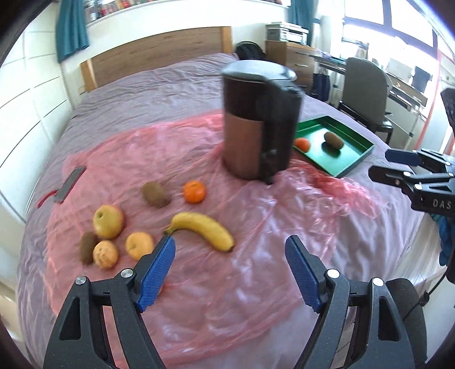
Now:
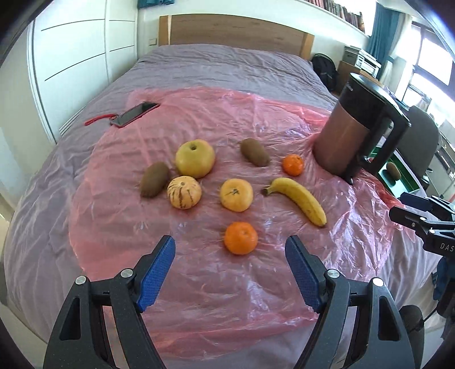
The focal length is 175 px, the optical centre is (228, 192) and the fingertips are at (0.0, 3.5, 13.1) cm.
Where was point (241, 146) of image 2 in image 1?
[143, 192]
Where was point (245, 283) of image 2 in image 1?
[159, 321]
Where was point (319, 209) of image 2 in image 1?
[219, 234]
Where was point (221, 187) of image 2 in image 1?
[125, 244]
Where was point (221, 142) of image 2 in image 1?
[126, 195]
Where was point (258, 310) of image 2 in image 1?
[171, 342]
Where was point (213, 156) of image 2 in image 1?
[120, 214]
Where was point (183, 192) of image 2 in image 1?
[101, 256]
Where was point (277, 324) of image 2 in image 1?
[191, 352]
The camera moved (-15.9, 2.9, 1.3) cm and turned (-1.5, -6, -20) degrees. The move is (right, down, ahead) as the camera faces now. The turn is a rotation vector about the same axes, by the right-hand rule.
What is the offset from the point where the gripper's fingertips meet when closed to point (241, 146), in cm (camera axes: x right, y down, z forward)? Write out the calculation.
In image 1: (143, 192)
Lens distortion: too large to triangulate
Depth by eye ≈ 34.0 cm
Right of the camera ≈ 2.5 cm
Down from the camera ≈ -9.2 cm
From the fingertips = (right, down, depth) - fingertips = (2.5, -9.2, 34.0) - (0.0, 3.5, 13.1) = (2.5, -12.7, 20.9) cm
If I closed now, would that point be between the fingertips? no
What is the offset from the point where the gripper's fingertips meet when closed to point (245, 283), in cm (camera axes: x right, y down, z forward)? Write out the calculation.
In image 1: (159, 321)
Lens distortion: too large to triangulate
Depth by eye ≈ 19.1 cm
Right of the camera ≈ 2.1 cm
Down from the camera ≈ 11.1 cm
From the fingertips = (right, down, depth) - fingertips = (2.1, 11.1, 19.1) - (0.0, 3.5, 13.1) = (2.1, 7.6, 6.0) cm
If I closed now, would that point be between the fingertips? no
